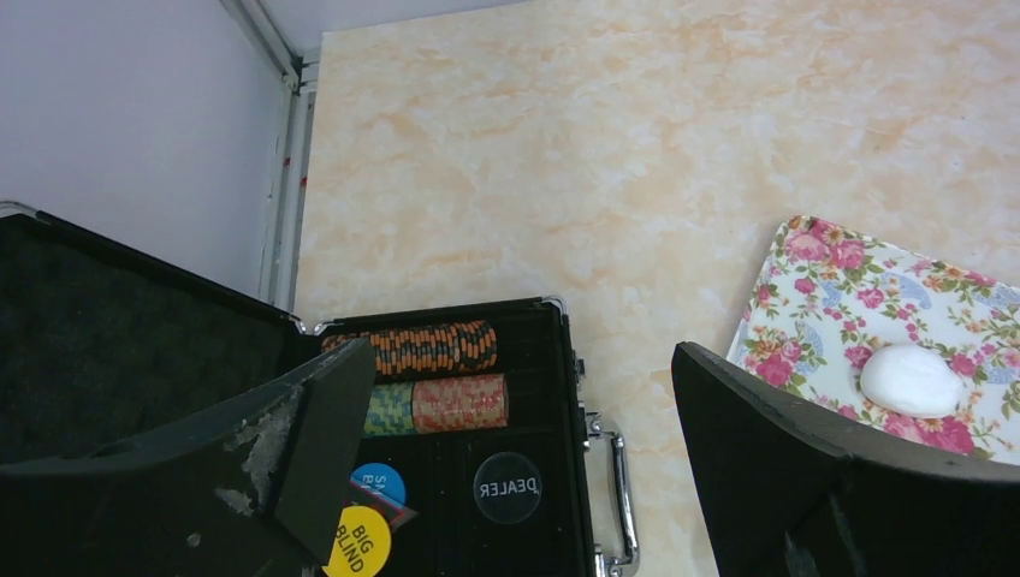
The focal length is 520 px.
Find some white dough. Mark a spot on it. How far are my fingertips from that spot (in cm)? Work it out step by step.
Where the fingertips would meet: pixel (518, 356), depth ≈ 14.9 cm
White dough: pixel (912, 384), depth ≈ 36.3 cm
Forward = object depth − fingertip depth = 36.3 − 14.9 = 21.4 cm
Right of the fingertips ≈ 27.8 cm
Down from the fingertips ≈ 4.8 cm
Straight-line distance = √(forward² + right² + down²) = √(21.4² + 27.8² + 4.8²) = 35.4 cm
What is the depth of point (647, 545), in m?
0.36
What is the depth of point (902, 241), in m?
0.43
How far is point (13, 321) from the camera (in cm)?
25.0
